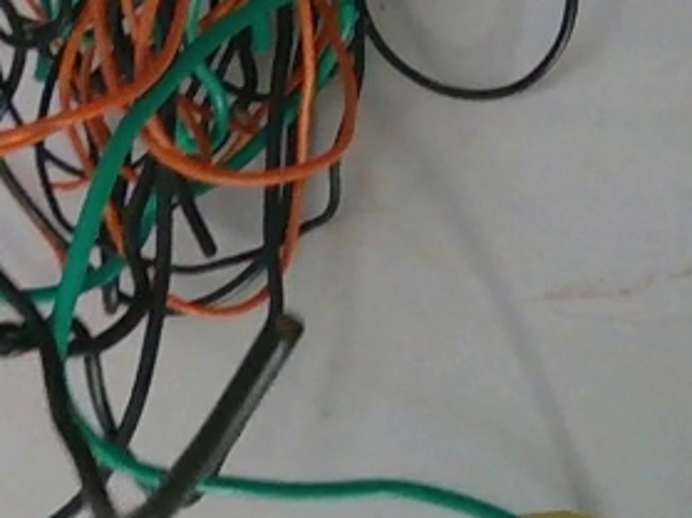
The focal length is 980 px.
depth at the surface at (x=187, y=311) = 8 inches
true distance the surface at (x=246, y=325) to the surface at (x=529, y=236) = 2 inches
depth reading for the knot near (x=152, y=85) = 6 inches
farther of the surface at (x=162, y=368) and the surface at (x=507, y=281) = the surface at (x=162, y=368)
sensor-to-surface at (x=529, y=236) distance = 7 inches
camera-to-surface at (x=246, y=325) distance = 8 inches
